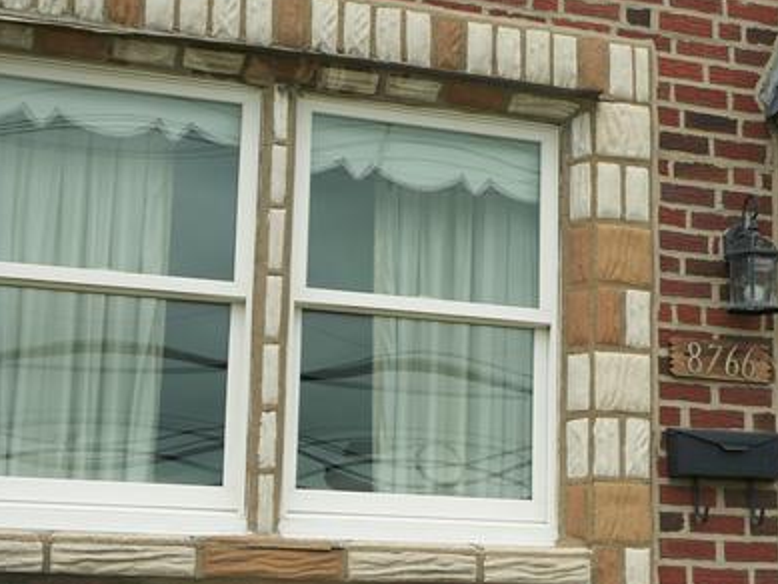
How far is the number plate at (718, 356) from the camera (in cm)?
529.2
